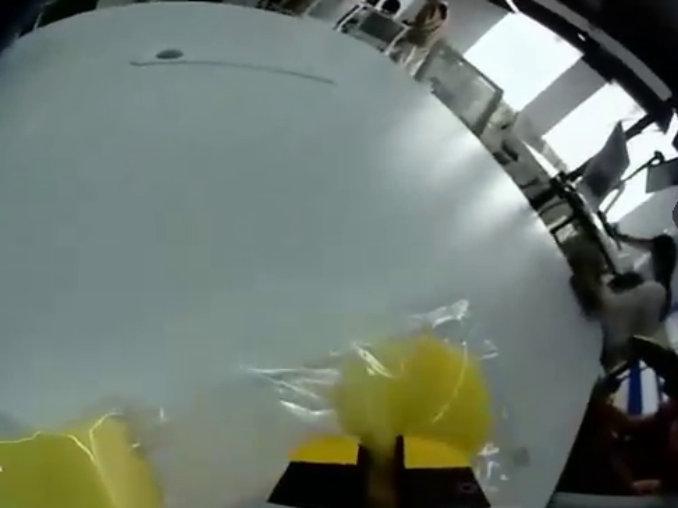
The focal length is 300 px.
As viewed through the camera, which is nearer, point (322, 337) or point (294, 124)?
point (322, 337)

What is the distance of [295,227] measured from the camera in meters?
0.19

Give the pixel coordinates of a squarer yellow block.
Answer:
[67,505]

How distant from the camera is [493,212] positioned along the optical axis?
0.39 m

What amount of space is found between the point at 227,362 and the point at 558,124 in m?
4.20

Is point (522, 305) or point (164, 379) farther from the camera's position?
point (522, 305)

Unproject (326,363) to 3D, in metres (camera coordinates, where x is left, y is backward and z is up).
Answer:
(0.007, -0.146, -0.057)

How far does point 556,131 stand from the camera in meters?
2.78

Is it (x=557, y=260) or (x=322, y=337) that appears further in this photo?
(x=557, y=260)

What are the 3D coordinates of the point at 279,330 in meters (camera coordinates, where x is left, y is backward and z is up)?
(0.031, -0.145, -0.038)

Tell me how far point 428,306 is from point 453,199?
0.18m

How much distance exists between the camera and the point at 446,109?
635 mm

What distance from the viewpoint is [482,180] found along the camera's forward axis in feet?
1.46

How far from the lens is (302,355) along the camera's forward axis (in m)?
0.14

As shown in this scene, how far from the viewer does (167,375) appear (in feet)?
0.35

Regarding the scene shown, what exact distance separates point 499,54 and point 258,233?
4.66 m

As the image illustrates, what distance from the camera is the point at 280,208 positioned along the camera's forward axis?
0.633ft

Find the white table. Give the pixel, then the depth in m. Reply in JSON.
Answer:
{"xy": [199, 185], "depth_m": 0.171}

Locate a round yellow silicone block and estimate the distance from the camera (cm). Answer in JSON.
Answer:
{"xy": [415, 383], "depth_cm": 11.5}

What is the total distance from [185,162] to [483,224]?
0.33 metres
